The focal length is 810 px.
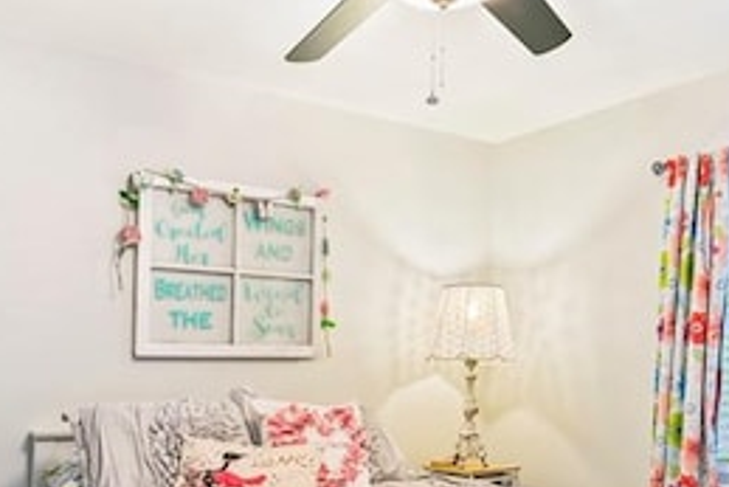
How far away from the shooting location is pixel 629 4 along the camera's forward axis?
2743 mm

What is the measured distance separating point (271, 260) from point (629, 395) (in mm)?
1654

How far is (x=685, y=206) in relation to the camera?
324 cm

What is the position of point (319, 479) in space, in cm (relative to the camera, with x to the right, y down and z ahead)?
(-16, 83, 272)

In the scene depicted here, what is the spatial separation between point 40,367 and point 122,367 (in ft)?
0.96

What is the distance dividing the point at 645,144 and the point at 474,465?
1601mm

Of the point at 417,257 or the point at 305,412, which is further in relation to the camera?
the point at 417,257

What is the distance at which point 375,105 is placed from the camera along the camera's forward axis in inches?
150

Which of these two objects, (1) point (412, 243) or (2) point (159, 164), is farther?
(1) point (412, 243)

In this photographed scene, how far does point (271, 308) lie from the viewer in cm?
347

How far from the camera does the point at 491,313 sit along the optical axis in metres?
3.68

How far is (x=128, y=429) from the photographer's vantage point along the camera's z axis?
2682 millimetres

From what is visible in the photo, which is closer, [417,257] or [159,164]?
[159,164]

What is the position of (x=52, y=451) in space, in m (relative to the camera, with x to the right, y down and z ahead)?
(-1.10, 0.74, 2.83)

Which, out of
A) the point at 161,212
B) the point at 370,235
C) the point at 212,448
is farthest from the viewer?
the point at 370,235

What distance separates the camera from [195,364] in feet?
10.7

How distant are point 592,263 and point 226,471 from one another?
1.97 metres

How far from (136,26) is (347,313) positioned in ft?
4.76

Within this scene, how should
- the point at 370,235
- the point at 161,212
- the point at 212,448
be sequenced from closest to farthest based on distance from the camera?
1. the point at 212,448
2. the point at 161,212
3. the point at 370,235

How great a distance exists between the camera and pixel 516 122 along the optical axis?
4015 millimetres

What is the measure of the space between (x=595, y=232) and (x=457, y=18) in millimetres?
1266

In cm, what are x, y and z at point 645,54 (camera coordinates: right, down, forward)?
(107, -69, 314)

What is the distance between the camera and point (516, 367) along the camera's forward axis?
157 inches
